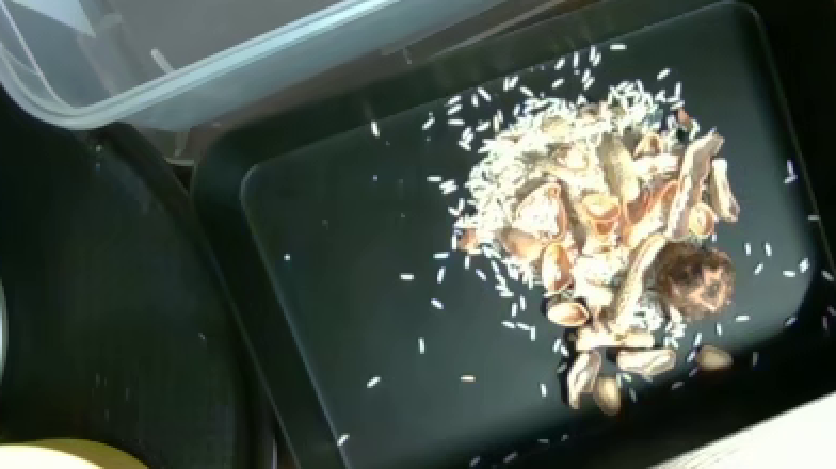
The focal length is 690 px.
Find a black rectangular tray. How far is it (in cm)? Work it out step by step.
Position in the image: (463, 455)
Edge pixels: (493, 40), (647, 465)
Size in the image = √((647 - 493)² + (465 - 40)²) = 452 px
Actual size ≈ 19.7 cm
Depth = focal length × actual size / size in the image = 690 × 19.7 / 452 = 30.1 cm
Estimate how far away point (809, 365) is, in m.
0.33
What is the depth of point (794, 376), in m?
0.33
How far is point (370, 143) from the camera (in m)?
0.30
